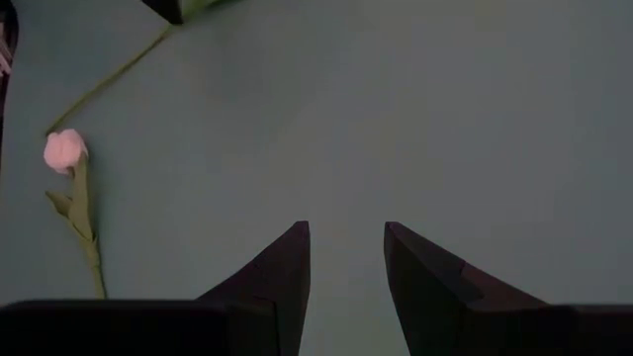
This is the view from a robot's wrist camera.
Prompt: If the gripper closed right now aiming at the bloom, on which side of the bloom, from the camera's view, would the gripper close, left or right?
Response: right

Prompt: Measuring the bloom's sideways offset from the gripper along the camera's left-to-right axis, is it positive or negative?
Response: negative

